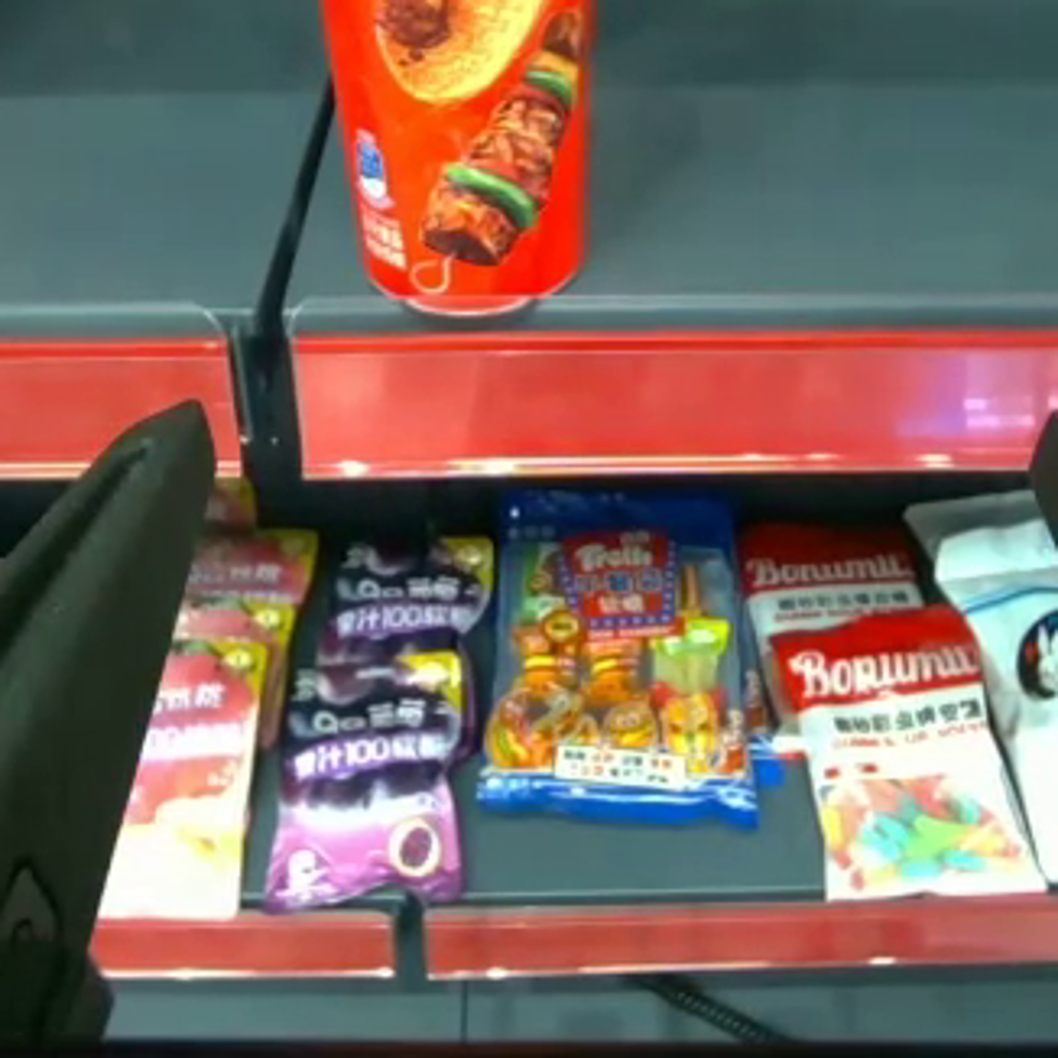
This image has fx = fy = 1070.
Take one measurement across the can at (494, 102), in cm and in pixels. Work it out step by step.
True size ≈ 6.0 cm
Opposite edges: (339, 102), (585, 102)
Size in pixels = 585 - 339 = 246 px
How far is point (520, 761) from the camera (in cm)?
61.2
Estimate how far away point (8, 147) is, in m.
0.36
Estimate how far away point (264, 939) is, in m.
0.58
